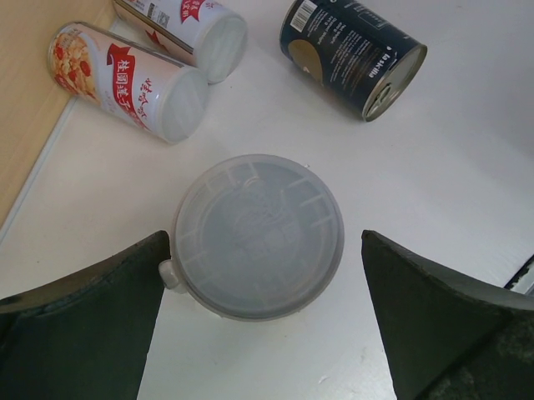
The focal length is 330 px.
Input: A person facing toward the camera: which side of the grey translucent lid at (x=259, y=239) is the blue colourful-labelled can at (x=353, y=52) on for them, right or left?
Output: left
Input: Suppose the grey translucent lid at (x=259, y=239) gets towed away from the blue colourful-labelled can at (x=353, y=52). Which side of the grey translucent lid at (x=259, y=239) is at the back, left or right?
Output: right
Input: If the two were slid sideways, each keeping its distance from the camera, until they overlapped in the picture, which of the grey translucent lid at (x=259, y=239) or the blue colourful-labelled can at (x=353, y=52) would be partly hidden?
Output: the blue colourful-labelled can
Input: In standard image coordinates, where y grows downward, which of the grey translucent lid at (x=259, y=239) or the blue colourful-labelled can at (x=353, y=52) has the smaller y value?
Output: the blue colourful-labelled can
